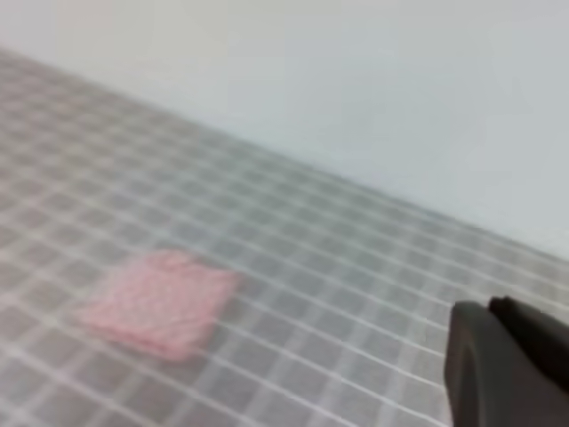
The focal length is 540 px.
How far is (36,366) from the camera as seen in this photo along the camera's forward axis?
0.430 meters

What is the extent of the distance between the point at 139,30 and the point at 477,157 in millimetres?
511

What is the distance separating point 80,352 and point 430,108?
0.500 m

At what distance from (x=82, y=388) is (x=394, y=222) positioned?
0.442 metres

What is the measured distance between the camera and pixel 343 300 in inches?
22.31

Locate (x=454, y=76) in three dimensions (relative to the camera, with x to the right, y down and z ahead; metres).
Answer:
(0.217, -0.185, 0.657)

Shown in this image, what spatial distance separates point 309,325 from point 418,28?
1.240 feet

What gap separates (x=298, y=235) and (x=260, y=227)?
4.7 centimetres

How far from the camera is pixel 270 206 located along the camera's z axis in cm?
68.7

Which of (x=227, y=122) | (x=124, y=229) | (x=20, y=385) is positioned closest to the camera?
(x=20, y=385)

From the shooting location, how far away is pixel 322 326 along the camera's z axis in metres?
0.530

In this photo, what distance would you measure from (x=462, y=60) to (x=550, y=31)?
0.095m

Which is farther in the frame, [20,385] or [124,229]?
[124,229]

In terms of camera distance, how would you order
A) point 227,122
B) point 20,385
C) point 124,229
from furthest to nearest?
point 227,122, point 124,229, point 20,385

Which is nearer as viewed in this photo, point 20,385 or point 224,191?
point 20,385

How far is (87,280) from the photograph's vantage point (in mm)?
519

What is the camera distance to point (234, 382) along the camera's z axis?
1.488 ft

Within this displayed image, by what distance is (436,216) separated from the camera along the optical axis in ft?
2.451

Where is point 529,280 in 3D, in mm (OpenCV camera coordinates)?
(309, 62, 663)

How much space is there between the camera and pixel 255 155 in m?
0.795

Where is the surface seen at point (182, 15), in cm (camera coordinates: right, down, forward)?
(-12.9, -29.8, 76.0)

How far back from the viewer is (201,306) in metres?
0.519
